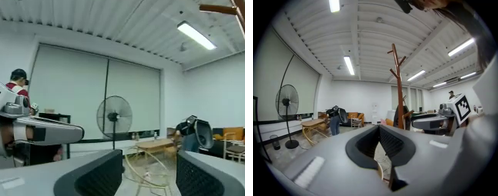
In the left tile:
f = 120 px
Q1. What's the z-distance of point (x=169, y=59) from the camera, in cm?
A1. In this image, the depth of point (x=169, y=59) is roughly 340.8 cm.

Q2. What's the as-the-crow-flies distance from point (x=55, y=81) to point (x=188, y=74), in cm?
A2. The estimated distance from point (x=188, y=74) to point (x=55, y=81) is 390.6 cm.

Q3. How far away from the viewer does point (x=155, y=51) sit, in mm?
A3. Point (x=155, y=51) has a depth from the camera of 3019 mm.

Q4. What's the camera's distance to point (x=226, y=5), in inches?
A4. The estimated depth of point (x=226, y=5) from the camera is 42.9 in.

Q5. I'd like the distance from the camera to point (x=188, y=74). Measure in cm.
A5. The distance from the camera to point (x=188, y=74) is 352.2 cm.

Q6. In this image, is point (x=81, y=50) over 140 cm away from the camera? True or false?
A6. true

